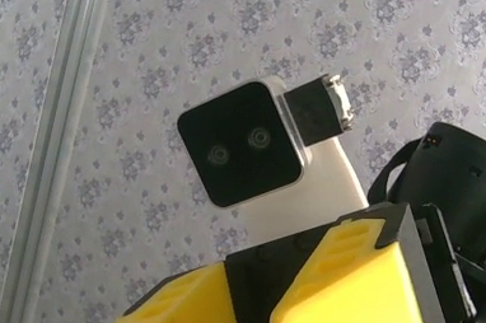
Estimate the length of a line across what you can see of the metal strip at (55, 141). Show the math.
Real span ≈ 4.7 cm
Edge pixels: (37, 137), (69, 144)
Span in pixels = √((69 − 37)² + (144 − 137)²) = 33 px
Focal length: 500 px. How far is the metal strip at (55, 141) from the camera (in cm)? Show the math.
Distance = focal length × real span / span in pixels = 500 × 4.7 / 33 = 71.2 cm
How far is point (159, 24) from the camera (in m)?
0.726
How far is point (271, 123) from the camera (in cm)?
18.4
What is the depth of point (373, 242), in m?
0.129
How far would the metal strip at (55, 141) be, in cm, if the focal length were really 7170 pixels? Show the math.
Distance = focal length × real span / span in pixels = 7170 × 4.7 / 33 = 1021.2 cm
